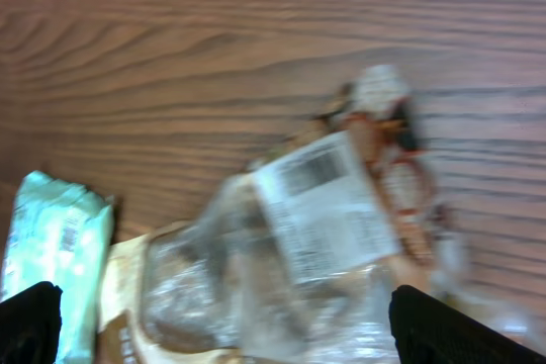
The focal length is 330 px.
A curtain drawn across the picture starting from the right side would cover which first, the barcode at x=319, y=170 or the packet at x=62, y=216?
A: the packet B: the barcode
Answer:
B
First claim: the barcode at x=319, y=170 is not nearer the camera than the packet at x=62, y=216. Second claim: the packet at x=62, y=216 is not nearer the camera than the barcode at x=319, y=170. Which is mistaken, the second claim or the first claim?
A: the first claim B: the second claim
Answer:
A
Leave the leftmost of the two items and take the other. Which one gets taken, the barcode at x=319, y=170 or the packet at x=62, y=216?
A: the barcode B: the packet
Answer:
A
